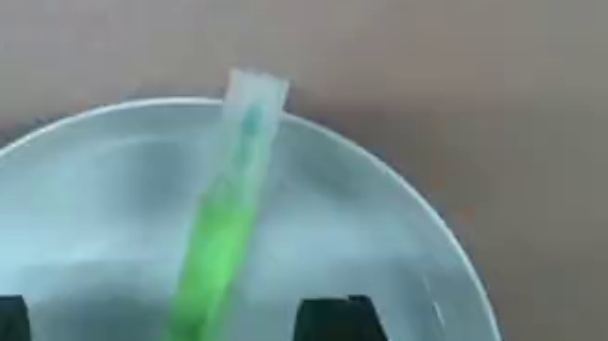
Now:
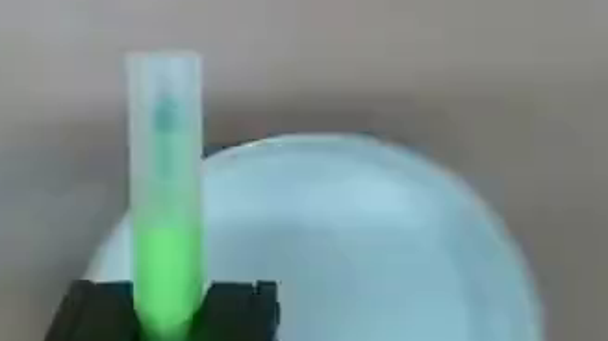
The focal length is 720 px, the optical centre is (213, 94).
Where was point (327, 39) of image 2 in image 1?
out of view
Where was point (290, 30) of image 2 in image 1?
out of view
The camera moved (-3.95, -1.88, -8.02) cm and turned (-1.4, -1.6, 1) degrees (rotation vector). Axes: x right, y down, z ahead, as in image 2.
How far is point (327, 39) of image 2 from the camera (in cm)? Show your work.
In image 1: out of view, so can't triangulate
Depth ≈ 29.8 cm
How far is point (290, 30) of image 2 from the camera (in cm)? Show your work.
In image 1: out of view, so can't triangulate
Depth ≈ 29.8 cm
